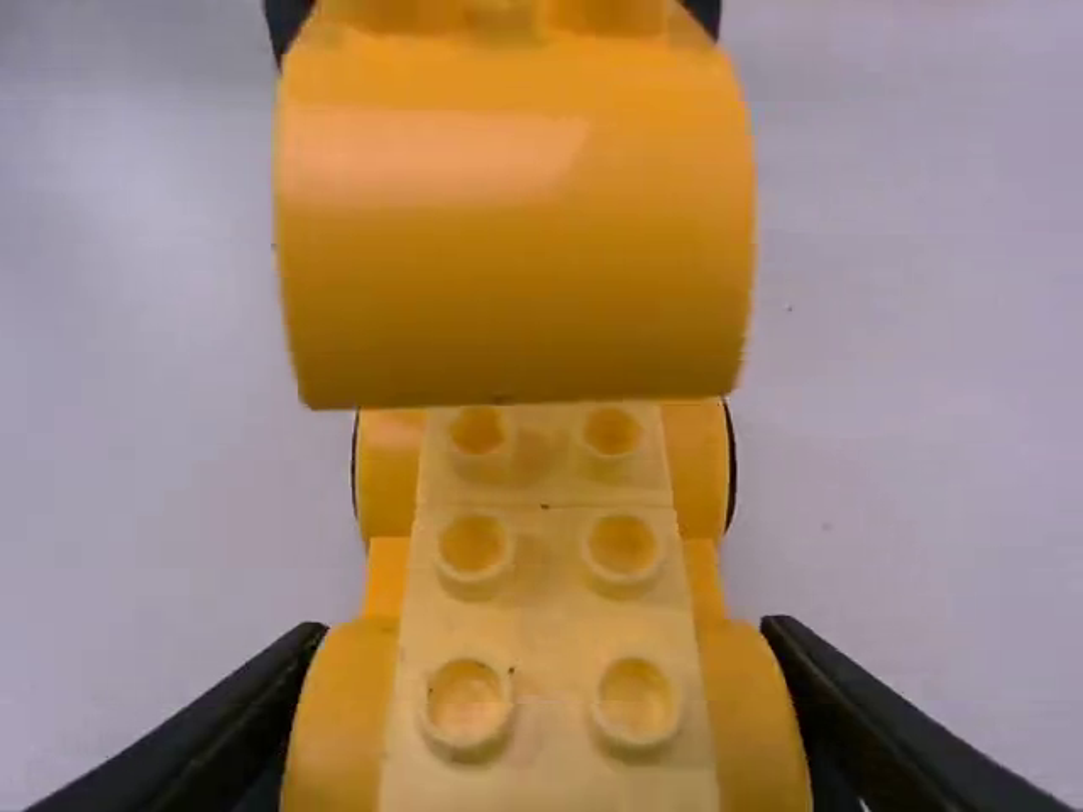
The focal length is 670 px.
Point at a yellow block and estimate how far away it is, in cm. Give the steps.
Position in the image: (513, 186)
Edge pixels: (276, 203), (752, 203)
Size in the image = 752 − 276 = 476 px
Physical size ≈ 3.2 cm
Distance = focal length × physical size ÷ size in the image = 670 × 3.2 ÷ 476 = 4.5 cm
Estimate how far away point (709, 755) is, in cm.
6.3
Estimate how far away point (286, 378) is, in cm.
14.8
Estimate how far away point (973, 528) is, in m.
0.125
